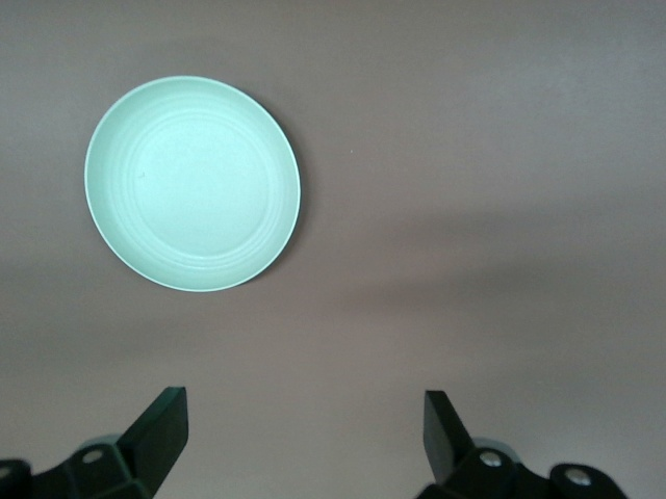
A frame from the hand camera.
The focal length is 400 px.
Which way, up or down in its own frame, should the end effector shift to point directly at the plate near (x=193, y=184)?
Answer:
Go up.
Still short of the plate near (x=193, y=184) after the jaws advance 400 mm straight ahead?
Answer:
No
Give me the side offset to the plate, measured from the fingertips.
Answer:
144 mm to the left, approximately.
